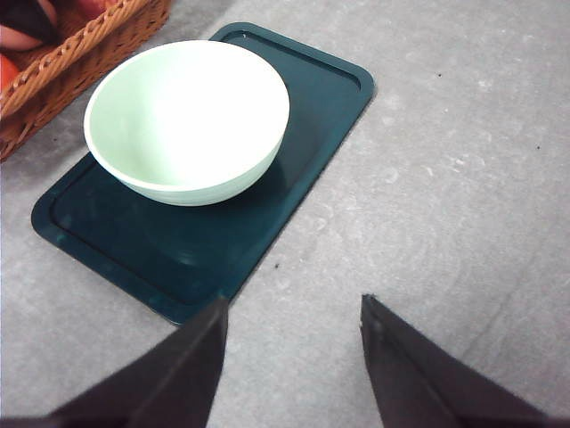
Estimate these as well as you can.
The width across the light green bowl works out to 12.9 cm.
